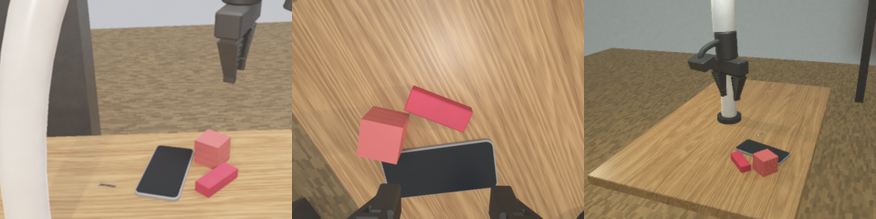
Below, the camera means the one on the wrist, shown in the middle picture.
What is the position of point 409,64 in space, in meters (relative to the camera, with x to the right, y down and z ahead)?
(-0.034, -0.054, 0.298)

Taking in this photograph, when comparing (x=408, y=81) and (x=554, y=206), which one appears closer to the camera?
(x=408, y=81)

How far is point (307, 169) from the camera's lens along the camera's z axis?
1.360 m

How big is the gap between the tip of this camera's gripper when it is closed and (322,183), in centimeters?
148.2

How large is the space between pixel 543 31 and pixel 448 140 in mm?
175

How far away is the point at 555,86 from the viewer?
0.298 m

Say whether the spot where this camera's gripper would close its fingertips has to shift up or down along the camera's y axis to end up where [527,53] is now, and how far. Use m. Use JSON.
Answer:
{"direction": "up", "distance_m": 0.107}

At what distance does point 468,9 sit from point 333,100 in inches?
7.92

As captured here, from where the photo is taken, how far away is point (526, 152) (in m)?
0.328

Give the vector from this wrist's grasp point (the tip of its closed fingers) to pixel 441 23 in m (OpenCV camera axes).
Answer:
(0.001, -0.140, 0.167)

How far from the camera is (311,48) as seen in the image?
297 mm

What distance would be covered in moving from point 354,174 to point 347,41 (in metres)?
0.184

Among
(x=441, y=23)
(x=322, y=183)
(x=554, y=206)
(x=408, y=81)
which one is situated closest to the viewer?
(x=441, y=23)

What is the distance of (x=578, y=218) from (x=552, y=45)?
25.3cm

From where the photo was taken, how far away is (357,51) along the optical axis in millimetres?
295

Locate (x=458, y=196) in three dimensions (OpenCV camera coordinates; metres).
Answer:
(0.030, 0.126, 0.355)

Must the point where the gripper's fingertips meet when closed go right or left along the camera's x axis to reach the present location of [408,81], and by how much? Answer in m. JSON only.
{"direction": "left", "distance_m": 0.040}

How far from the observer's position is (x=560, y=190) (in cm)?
34.4

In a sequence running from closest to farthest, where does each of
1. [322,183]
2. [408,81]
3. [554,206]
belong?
[408,81]
[554,206]
[322,183]

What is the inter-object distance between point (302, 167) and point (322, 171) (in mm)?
112

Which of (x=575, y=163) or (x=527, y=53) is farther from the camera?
(x=575, y=163)

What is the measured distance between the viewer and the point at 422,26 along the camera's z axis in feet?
0.927

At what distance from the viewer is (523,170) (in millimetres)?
337

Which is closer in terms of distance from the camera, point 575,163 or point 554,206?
point 575,163

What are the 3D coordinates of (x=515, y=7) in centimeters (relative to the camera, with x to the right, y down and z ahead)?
(8.5, -11.4, 27.2)

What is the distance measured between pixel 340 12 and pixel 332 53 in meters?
0.048

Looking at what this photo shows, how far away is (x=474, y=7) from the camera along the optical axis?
0.898 feet
